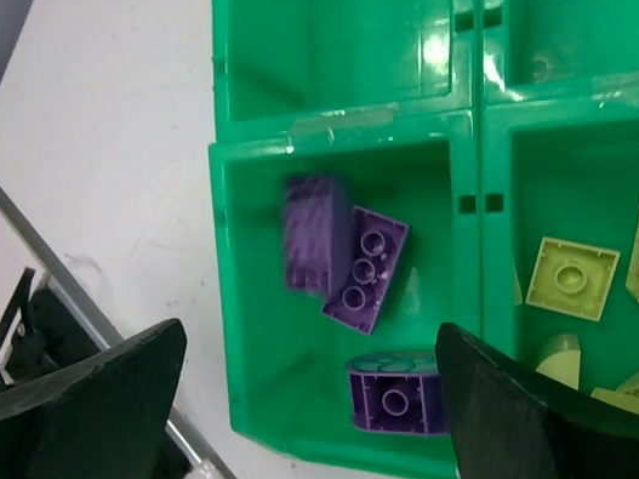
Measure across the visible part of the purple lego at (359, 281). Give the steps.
True span: about 6.2 cm
Opposite edges: (346, 323), (382, 216)
Span in pixels = sqrt((382 - 346)^2 + (323 - 216)^2) = 113 px
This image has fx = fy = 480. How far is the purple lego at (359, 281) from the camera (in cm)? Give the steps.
Depth = focal length * true span / span in pixels = 480 * 6.2 / 113 = 26.3 cm
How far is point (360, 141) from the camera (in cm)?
18.9
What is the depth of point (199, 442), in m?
0.35
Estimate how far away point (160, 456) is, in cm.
35.6
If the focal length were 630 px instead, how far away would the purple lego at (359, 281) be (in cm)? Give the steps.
Depth = focal length * true span / span in pixels = 630 * 6.2 / 113 = 34.6 cm
